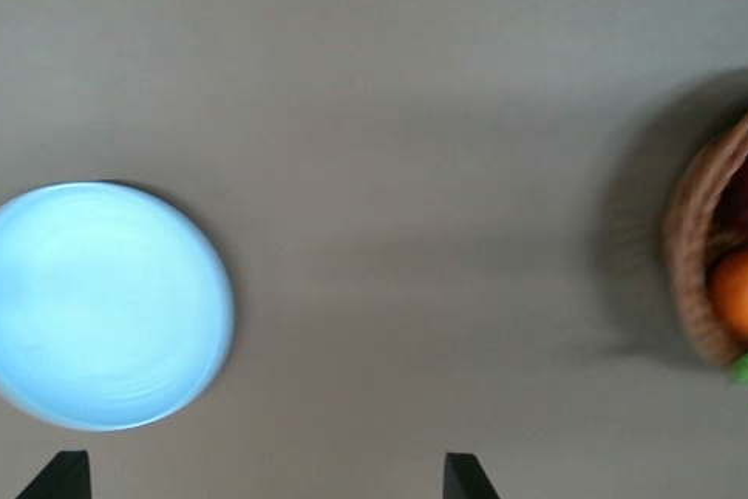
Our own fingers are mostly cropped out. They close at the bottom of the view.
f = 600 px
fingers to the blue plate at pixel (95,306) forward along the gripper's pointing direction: 30.4 centimeters
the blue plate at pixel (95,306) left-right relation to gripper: left
